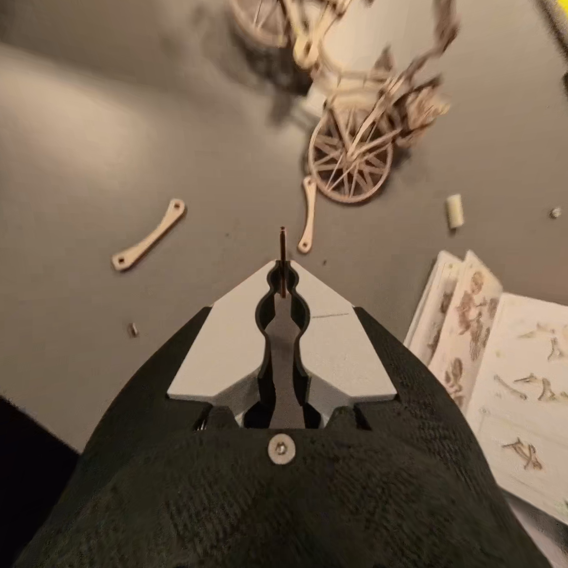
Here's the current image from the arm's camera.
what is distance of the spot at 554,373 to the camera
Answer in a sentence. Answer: The estimated depth of the spot at 554,373 from the camera is 19.8 centimeters.
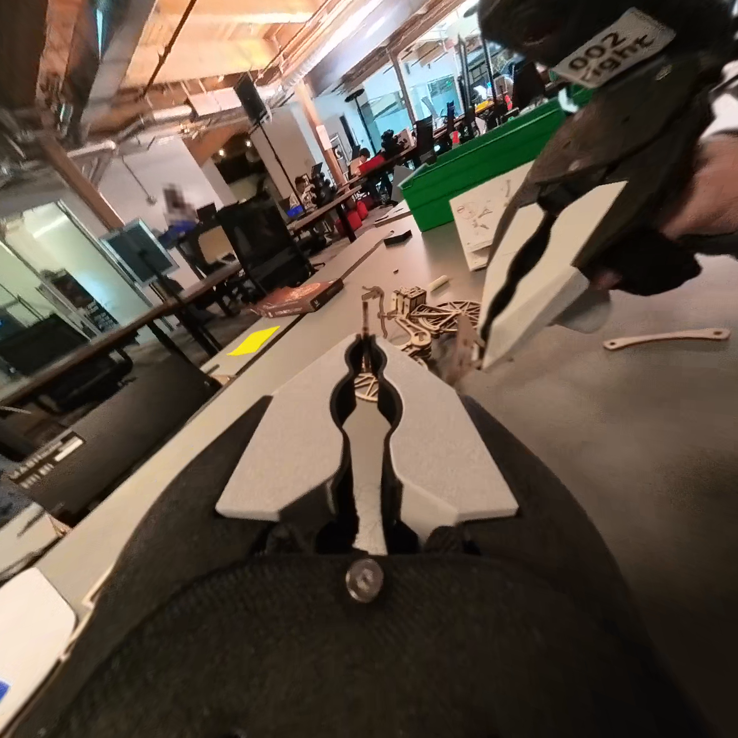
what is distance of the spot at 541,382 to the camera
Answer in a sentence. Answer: The estimated depth of the spot at 541,382 from the camera is 20.9 centimeters.
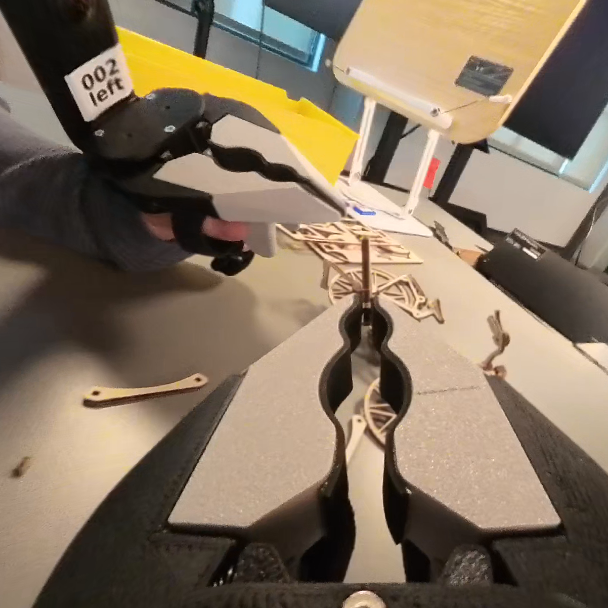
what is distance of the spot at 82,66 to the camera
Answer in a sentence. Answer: The estimated depth of the spot at 82,66 from the camera is 24.3 centimeters.
